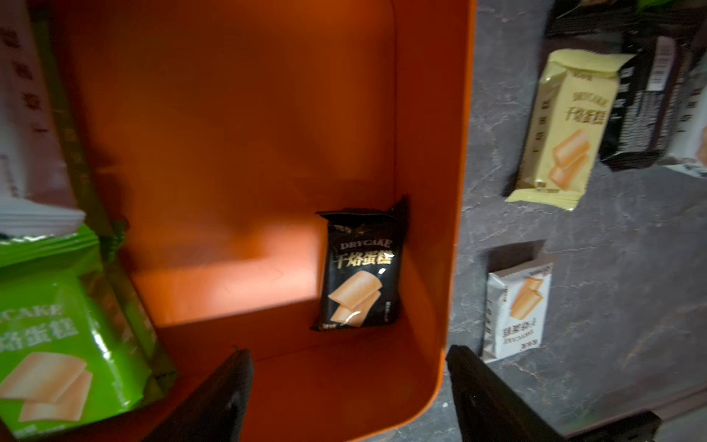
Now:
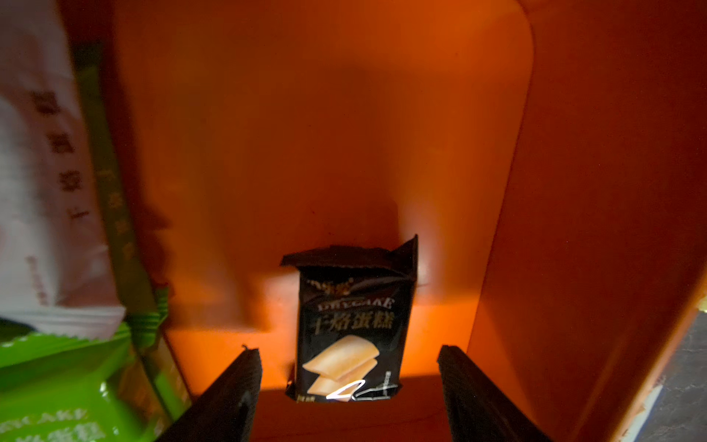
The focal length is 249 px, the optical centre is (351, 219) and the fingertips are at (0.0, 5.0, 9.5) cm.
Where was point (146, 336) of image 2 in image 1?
[109, 254]
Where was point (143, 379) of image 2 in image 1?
[111, 293]
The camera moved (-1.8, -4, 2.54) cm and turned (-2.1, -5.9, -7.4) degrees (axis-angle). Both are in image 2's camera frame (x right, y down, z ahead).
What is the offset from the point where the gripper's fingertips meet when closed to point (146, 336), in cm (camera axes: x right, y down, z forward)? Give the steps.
In image 1: (109, 254)
Lens distortion: small
Without the rotation = (109, 254) rotated by (2.1, 5.9, 7.4) degrees = (153, 215)
Disparity in y = 215 - 336 = -121 px
Pixels from centre = 215 - 219 = -4 px
Depth = (focal length · move down - pixels from centre · move ahead) / disparity = (249 · (-4) - (-4) · 2.54) / (-121) = (-996 - (-10.16)) / (-121) = -985.84 / (-121) = 8.1 cm
Right of the camera ≈ -6.7 cm
Down from the camera ≈ 3.6 cm
From the fingertips = (right, down, depth) - fingertips = (-6.7, 3.6, 8.1) - (0.0, 5.0, 9.5) = (-6.7, -1.4, -1.4) cm
Would closing now pinch that exact spot? no
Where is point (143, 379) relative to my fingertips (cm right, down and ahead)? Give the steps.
In image 1: (111, 293)
Lens distortion: small
Without the rotation = (111, 293) rotated by (2.1, 5.9, 7.4) degrees = (152, 250)
Disparity in y = 250 - 379 = -129 px
Pixels from centre = 250 - 219 = 31 px
Depth = (focal length · move down - pixels from centre · move ahead) / disparity = (249 · (-4) - 31 · 2.54) / (-129) = (-996 - 78.74) / (-129) = -1074.74 / (-129) = 8.3 cm
Right of the camera ≈ -6.9 cm
Down from the camera ≈ 5.0 cm
From the fingertips = (right, down, depth) - fingertips = (-6.9, 5.0, 8.3) - (0.0, 5.0, 9.5) = (-6.9, 0.0, -1.2) cm
Would closing now pinch that exact spot? no
